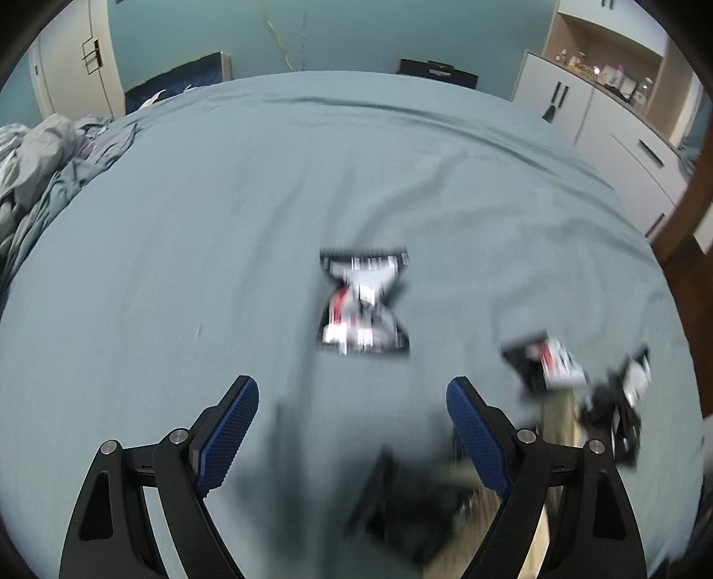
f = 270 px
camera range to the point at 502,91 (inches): 42.6
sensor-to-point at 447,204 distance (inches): 9.7
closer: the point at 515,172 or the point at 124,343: point at 124,343
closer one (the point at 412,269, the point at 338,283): point at 338,283
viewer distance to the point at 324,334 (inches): 6.7
